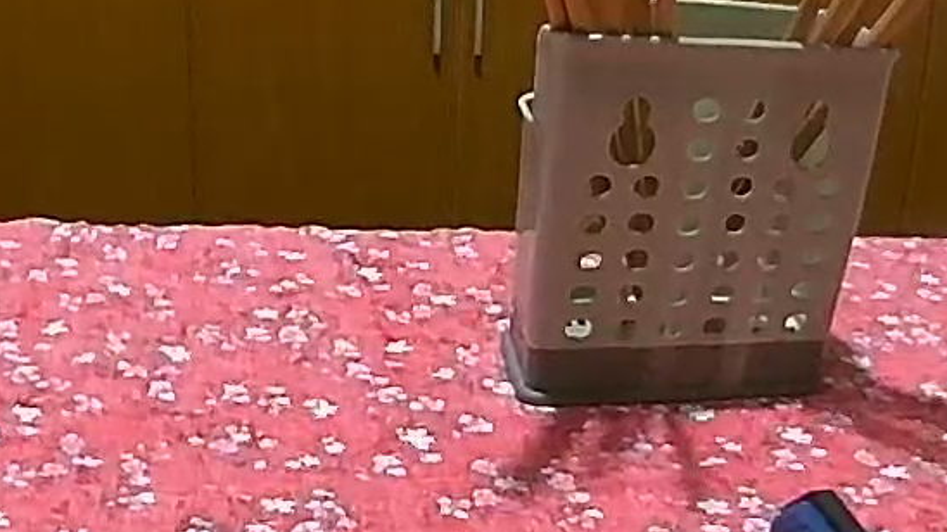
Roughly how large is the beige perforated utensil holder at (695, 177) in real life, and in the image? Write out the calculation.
Actual span ~ 15.7 cm
Edges: (685, 401), (715, 1)
Span in the image = sqrt((715 - 685)**2 + (401 - 1)**2) = 401 px
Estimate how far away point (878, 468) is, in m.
0.347
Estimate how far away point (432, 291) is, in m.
0.486
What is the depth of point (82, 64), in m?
1.517
